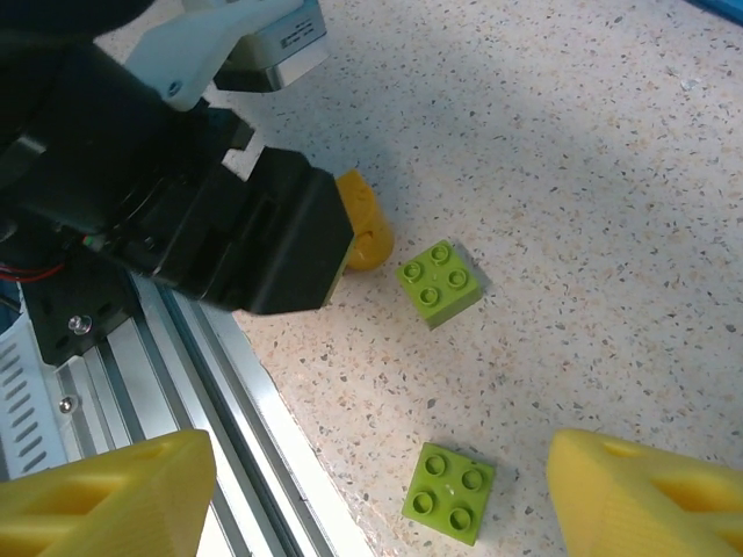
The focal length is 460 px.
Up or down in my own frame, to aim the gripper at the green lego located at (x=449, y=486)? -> Down.
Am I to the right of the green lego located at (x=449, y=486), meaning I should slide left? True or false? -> False.
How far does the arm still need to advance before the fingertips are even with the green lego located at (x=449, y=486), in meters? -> 0.063 m.
